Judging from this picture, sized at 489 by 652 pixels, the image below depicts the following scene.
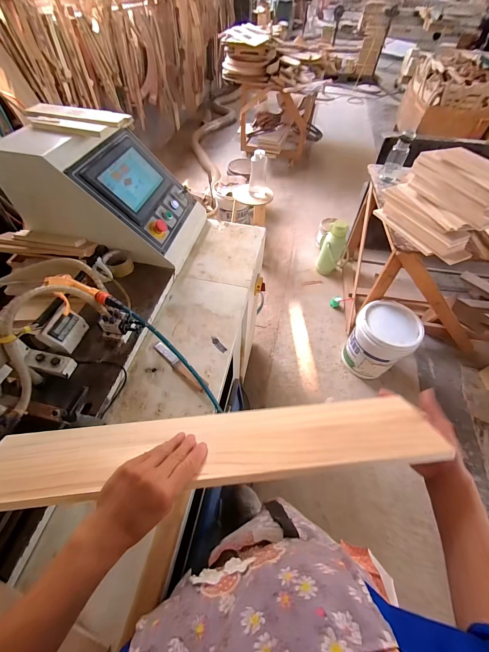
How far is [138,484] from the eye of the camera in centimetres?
29.7

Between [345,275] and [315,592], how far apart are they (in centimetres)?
190.5

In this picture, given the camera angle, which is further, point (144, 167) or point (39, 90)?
point (39, 90)

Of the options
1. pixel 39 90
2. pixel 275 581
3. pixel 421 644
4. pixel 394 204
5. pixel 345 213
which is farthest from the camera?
pixel 345 213

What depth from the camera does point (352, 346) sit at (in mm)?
1439

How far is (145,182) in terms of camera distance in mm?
834

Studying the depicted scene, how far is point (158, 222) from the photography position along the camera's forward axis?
81.0 cm

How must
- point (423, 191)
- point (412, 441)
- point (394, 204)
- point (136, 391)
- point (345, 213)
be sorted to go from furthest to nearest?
point (345, 213), point (394, 204), point (423, 191), point (136, 391), point (412, 441)

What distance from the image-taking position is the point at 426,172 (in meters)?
1.001

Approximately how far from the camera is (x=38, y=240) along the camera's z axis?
85.0 centimetres

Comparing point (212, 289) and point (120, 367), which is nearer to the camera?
point (120, 367)

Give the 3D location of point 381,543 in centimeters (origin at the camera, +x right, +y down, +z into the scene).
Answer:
(55.4, 87.7, 107.9)

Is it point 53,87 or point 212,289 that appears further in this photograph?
point 53,87

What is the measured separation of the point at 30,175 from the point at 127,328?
0.602 metres

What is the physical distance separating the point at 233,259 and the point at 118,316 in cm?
43.7

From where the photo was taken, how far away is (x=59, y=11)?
5.249 ft

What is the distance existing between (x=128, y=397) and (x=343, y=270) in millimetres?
1740

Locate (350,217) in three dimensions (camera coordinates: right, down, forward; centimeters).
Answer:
(92.7, -94.9, 233.1)

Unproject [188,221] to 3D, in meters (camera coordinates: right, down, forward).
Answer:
(-0.196, -0.366, 0.936)

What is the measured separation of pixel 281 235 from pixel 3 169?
5.764 feet

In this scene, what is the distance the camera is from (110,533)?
0.943 ft

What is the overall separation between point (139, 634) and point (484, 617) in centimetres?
36.7

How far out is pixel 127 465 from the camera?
1.044 ft
